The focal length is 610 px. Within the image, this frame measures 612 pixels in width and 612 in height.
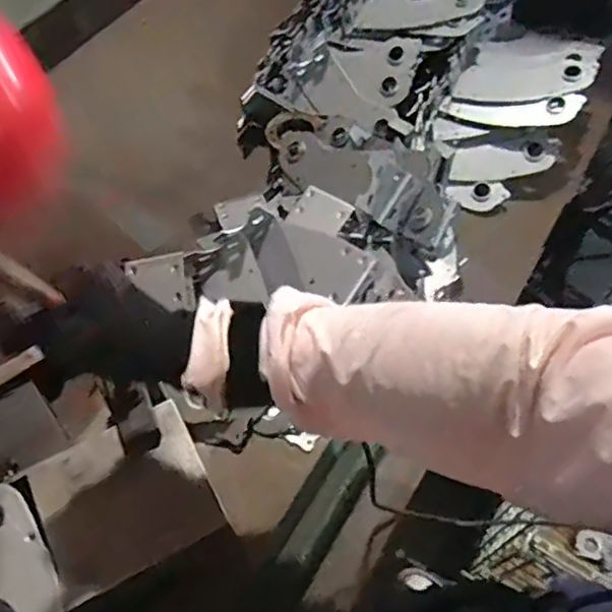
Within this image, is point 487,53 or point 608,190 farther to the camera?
point 608,190

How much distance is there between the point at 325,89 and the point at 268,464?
1.772 feet

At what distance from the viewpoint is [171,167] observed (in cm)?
85.6

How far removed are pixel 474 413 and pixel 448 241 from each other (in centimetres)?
47.2

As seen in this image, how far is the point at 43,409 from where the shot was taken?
570 millimetres

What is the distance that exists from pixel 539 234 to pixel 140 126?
58.9 cm

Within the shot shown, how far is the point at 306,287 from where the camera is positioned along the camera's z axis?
0.603m

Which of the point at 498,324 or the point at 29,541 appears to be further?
the point at 29,541

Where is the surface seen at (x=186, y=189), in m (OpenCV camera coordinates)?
(-0.166, -0.162, 0.840)

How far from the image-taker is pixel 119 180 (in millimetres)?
864

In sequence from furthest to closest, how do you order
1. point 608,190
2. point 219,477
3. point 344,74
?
point 608,190 > point 344,74 > point 219,477

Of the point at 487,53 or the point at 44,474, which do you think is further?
the point at 487,53

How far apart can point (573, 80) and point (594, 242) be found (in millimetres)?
1007

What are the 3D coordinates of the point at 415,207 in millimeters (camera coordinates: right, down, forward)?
(119, -107, 661)

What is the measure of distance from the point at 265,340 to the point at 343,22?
0.672 metres

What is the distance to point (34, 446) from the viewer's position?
0.554 m

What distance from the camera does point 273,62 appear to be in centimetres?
86.2

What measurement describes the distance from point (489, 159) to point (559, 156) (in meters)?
0.101

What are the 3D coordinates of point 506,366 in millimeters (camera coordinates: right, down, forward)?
(105, 31, 315)

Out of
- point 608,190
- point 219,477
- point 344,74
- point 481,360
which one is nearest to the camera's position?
point 481,360

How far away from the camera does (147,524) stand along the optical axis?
1.530ft

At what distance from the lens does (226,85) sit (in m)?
0.915

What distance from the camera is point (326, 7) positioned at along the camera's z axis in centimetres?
88.5
